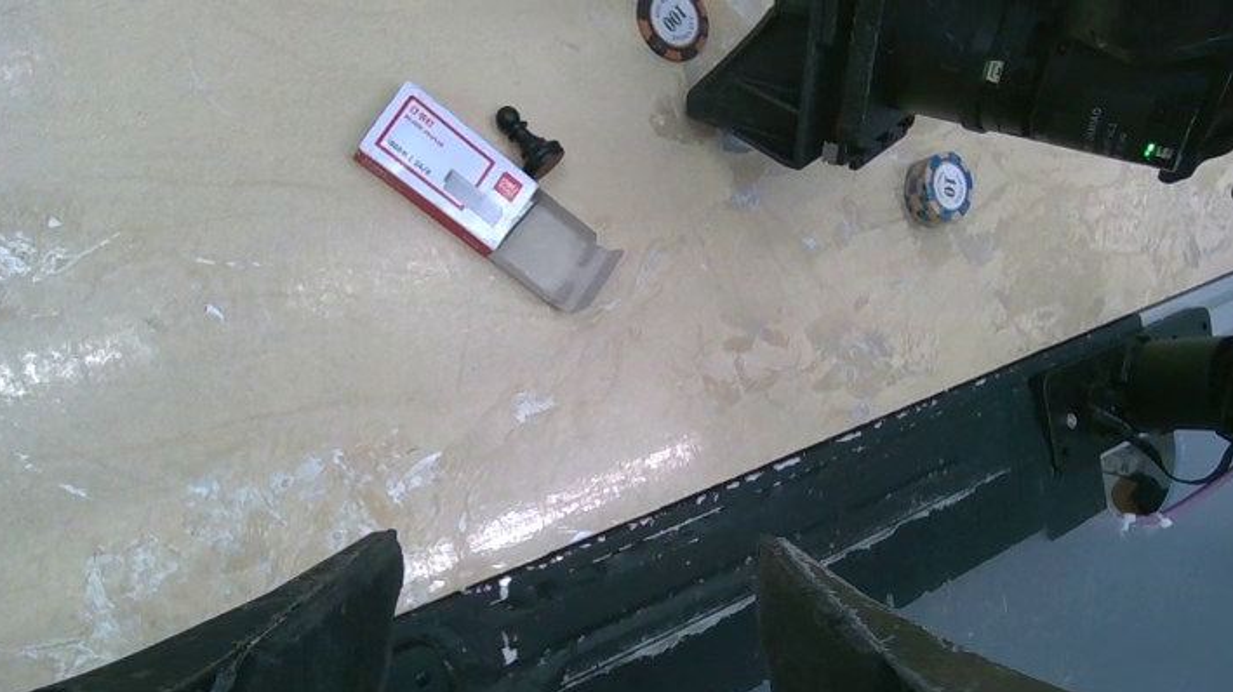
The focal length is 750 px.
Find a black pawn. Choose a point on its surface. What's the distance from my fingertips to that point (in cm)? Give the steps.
Where the fingertips would meet: at (578, 546), depth ≈ 14.8 cm
Black pawn: at (543, 152), depth ≈ 32.6 cm
Ahead = object depth − fingertip depth = 32.6 − 14.8 = 17.8 cm
Right of the fingertips ≈ -2.5 cm
Down from the fingertips ≈ -14.3 cm
Total distance = √(ahead² + right² + down²) = √(17.8² + (-2.5)² + (-14.3)²) = 23.0 cm
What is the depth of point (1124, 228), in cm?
53.5
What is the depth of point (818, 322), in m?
0.417
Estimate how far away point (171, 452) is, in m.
0.285
